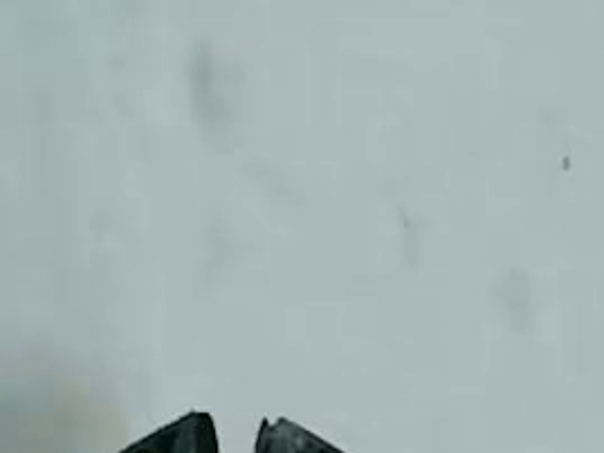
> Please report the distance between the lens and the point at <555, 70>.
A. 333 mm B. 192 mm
B
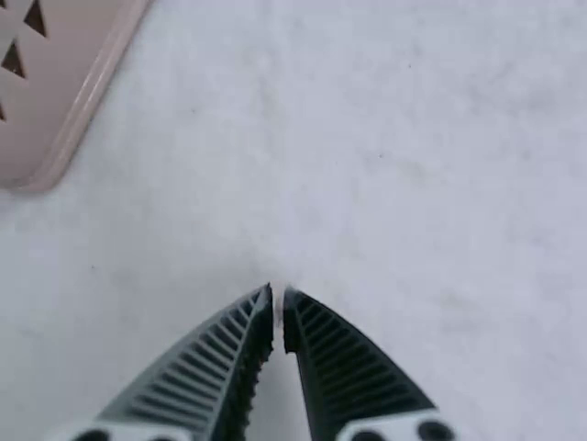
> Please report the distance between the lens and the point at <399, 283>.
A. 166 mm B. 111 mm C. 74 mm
A
